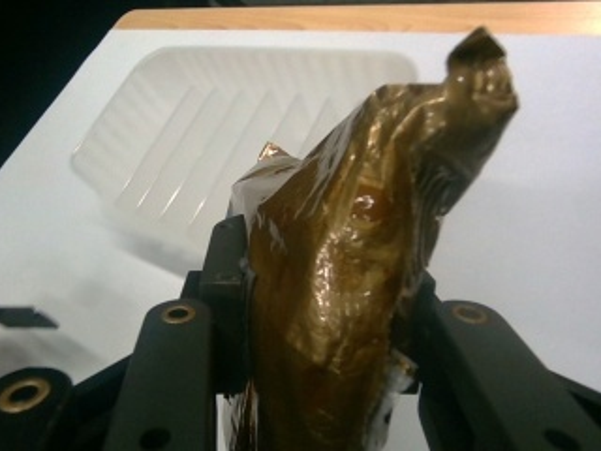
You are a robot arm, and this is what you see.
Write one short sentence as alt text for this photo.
A robot gripper holds a crinkled, shiny golden-brown package above a white surface with a ribbed tray behind it.

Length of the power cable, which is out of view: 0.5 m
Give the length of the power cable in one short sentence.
The power cable is 0.5 m long.

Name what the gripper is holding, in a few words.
A shiny golden-brown wrapped package

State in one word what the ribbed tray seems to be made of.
Plastic

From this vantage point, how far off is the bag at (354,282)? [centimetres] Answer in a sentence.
From the lens, the bag at (354,282) is about 6.5 centimetres away.

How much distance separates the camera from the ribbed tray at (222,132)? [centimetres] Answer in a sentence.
The distance from the camera to the ribbed tray at (222,132) comes out to 31.2 centimetres.

